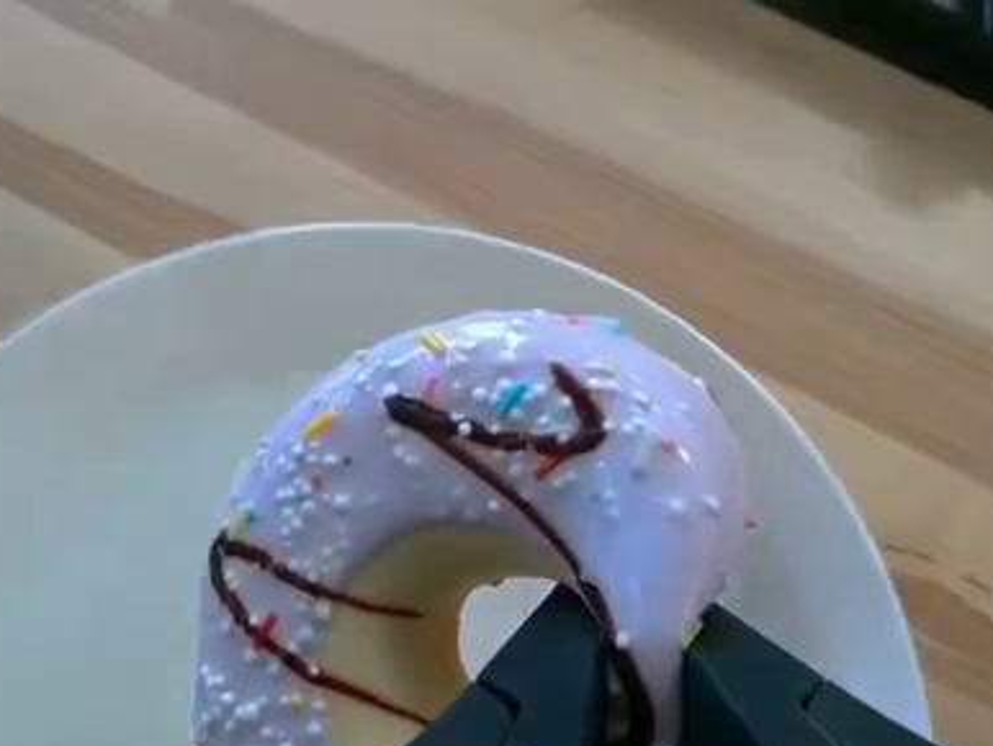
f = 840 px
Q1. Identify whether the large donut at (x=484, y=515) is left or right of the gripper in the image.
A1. left

